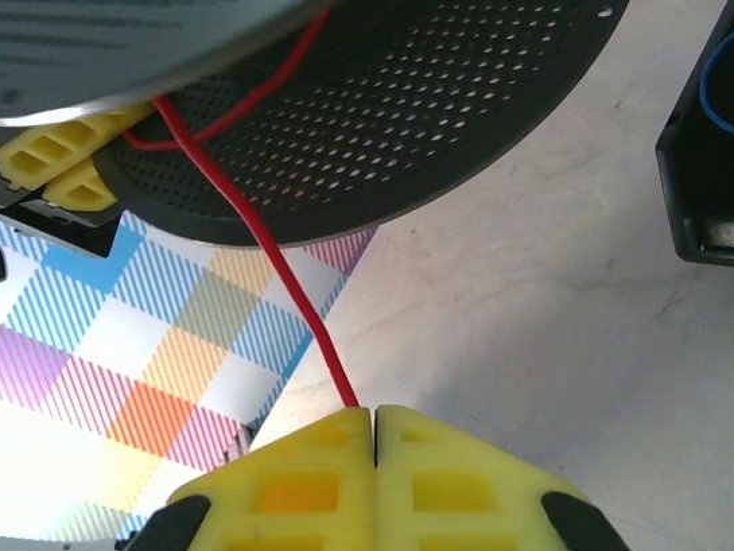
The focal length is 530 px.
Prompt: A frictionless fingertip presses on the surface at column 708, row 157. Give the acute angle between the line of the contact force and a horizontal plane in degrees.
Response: 7 degrees

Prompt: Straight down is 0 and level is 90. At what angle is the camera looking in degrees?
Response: 65 degrees

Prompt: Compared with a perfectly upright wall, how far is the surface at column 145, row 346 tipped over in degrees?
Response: 0 degrees

